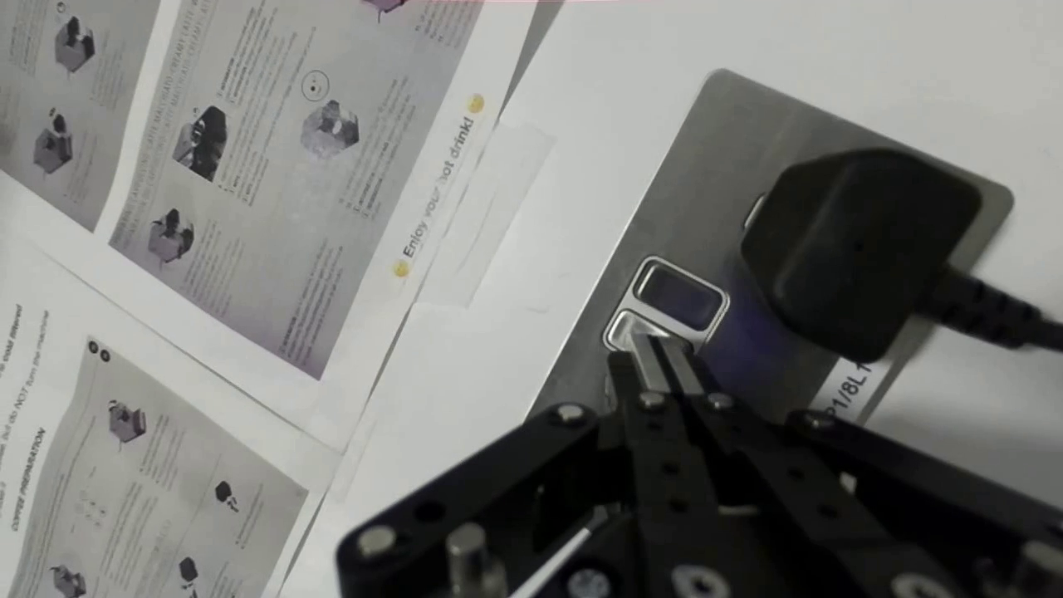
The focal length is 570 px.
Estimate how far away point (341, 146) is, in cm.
20.7
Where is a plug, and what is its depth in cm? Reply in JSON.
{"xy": [865, 214], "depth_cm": 13.7}
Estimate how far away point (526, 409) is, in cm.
19.6
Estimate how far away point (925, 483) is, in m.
0.098
